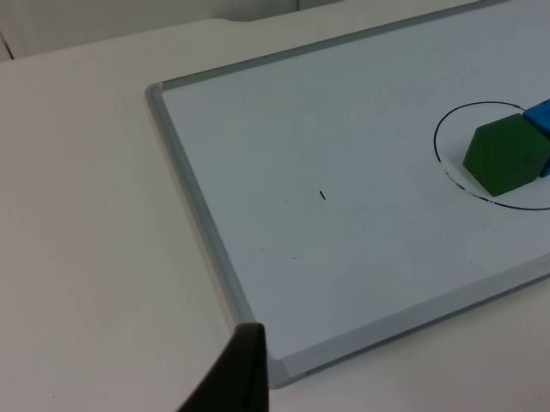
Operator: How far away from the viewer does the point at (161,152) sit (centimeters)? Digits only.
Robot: 55.1
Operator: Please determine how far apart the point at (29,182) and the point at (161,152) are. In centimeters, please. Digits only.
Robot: 13.1
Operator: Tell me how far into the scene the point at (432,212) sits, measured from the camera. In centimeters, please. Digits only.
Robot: 48.9
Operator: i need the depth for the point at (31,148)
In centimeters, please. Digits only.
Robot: 55.8
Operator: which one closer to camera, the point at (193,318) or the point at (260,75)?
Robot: point at (193,318)
